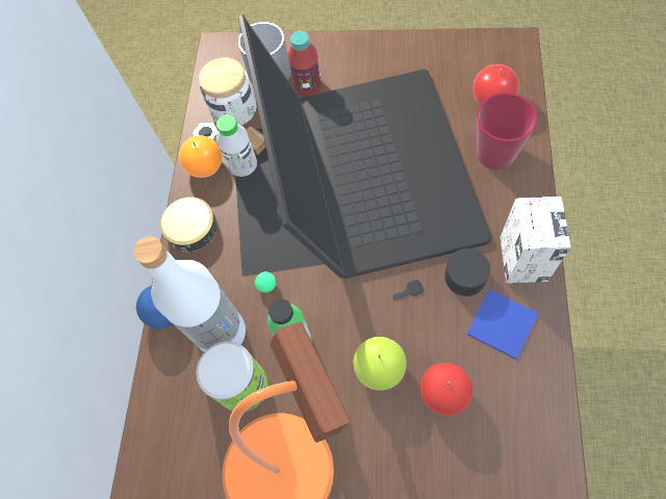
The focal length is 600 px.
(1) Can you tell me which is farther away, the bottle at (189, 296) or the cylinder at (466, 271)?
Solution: cylinder
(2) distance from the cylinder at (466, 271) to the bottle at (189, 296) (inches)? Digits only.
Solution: 15.7
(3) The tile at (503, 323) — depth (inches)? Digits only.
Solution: 33.9
